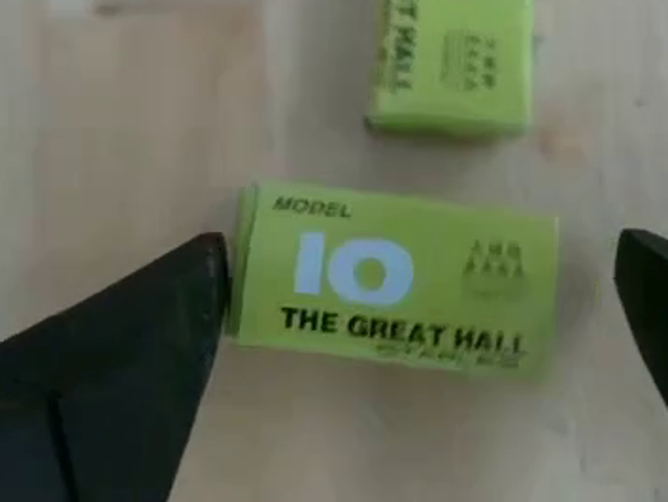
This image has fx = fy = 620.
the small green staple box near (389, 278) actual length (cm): 5.2
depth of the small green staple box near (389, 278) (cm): 9.9
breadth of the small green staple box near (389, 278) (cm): 2.6
